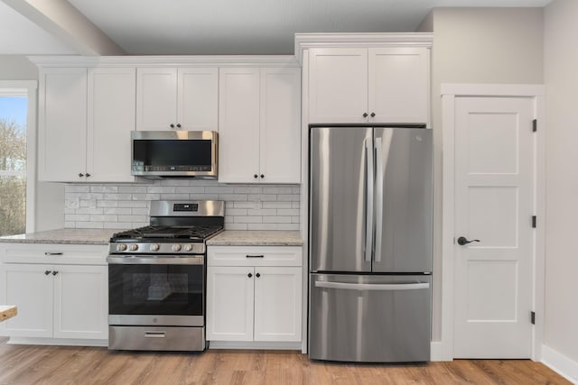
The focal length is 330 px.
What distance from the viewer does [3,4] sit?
249 centimetres

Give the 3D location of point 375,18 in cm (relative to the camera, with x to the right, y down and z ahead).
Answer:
(74, -149, 281)

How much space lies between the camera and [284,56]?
2928 mm

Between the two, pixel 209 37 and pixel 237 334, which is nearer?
pixel 237 334

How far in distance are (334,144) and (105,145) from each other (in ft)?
6.89

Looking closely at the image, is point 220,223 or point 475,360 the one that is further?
point 220,223

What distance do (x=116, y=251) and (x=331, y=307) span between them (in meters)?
1.73

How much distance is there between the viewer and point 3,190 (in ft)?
11.3

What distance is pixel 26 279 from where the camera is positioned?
8.75 ft

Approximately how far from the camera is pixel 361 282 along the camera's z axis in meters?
2.43

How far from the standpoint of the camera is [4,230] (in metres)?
3.46

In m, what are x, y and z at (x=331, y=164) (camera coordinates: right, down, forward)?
(0.32, -0.21, 2.43)

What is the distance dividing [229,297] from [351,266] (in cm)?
99

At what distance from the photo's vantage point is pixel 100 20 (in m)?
2.85

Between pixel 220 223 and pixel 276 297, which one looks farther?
pixel 220 223

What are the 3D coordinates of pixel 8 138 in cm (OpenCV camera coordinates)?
(-295, -57, 345)

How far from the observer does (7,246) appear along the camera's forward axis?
2.68m

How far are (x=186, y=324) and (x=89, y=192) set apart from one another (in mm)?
1779

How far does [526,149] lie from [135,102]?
3306 millimetres

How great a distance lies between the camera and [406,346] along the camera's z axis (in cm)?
242

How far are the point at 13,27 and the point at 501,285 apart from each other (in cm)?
455
